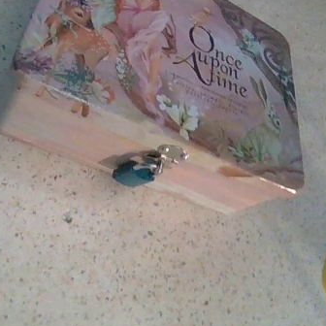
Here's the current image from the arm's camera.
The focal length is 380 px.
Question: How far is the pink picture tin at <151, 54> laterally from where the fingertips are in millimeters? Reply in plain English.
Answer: Lining my fingers up with the pink picture tin at <151, 54> takes a sideways move of 10 millimetres right.

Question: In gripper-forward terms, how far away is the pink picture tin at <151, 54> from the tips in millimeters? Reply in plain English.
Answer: The remaining forward travel before the fingers are even with the pink picture tin at <151, 54> is 207 millimetres.

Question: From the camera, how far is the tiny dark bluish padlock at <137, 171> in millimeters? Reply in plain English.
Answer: Relative to the camera, the tiny dark bluish padlock at <137, 171> sits at a depth of 286 millimetres.

